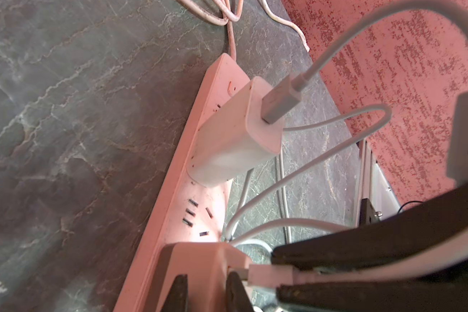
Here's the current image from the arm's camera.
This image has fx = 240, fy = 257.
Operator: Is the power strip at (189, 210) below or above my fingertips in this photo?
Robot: above
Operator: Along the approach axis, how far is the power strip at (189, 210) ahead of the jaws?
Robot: 5.9cm
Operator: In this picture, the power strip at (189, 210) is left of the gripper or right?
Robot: left
